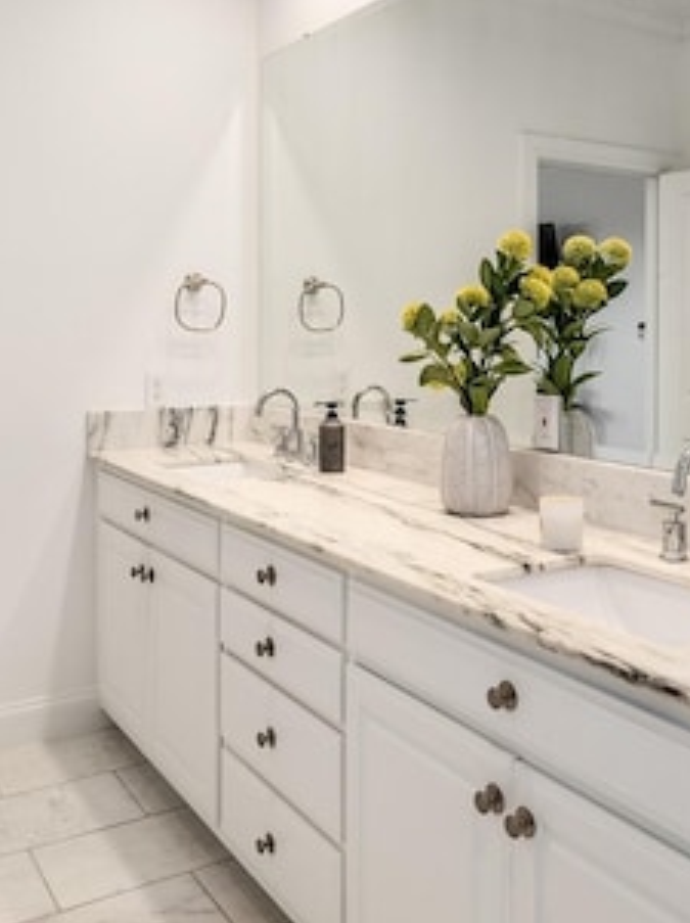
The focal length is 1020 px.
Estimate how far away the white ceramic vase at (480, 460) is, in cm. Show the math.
Edge pixels: (476, 415), (476, 518)
Physical size ~ 22.3 cm
Size in pixels = 518 - 415 = 103 px
Depth = focal length * physical size / size in pixels = 1020 * 22.3 / 103 = 220.8 cm
